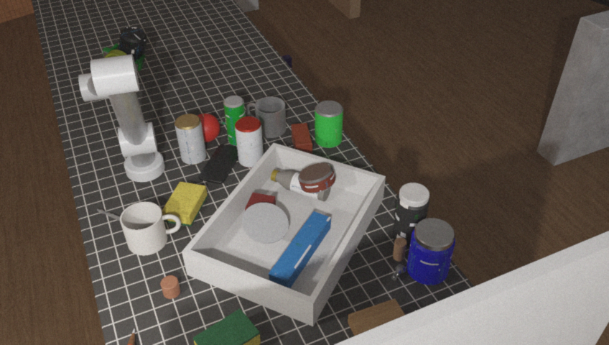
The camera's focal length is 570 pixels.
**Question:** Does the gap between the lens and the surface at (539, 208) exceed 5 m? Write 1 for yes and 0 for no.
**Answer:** 0

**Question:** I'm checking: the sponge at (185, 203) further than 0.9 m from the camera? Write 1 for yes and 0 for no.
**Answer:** 1

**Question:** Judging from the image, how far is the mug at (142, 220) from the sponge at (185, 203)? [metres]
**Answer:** 0.1 m.

